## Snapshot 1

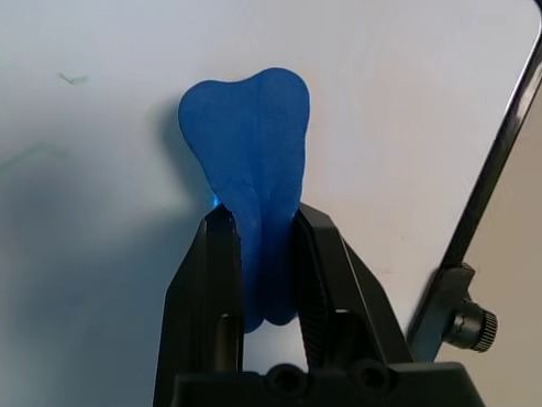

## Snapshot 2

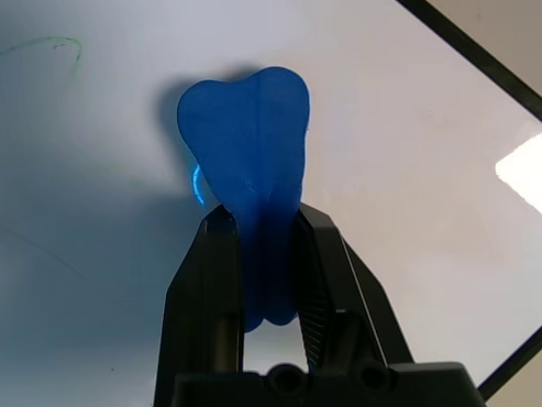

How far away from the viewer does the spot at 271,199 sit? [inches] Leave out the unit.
4.8
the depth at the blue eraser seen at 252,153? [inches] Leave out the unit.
4.7
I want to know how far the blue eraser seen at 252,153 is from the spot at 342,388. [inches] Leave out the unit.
2.8
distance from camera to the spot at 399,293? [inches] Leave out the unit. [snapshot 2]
6.5
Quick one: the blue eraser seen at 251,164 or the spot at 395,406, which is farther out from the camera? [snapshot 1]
blue eraser seen at 251,164
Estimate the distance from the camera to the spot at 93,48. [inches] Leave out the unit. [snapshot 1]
6.3
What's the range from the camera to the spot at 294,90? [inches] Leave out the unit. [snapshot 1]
4.7
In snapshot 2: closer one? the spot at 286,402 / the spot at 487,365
spot at 286,402
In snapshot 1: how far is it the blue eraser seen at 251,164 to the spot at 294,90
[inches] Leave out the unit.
0.9
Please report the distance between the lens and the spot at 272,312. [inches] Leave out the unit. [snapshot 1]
5.1
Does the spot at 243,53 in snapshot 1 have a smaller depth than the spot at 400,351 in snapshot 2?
no
